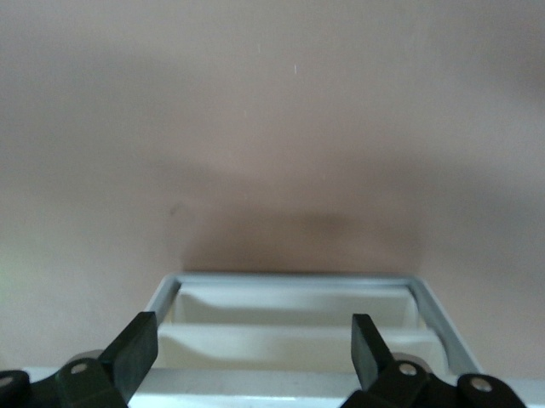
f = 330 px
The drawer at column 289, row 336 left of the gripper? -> No.
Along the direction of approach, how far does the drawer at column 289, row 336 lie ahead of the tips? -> Approximately 4.9 in.
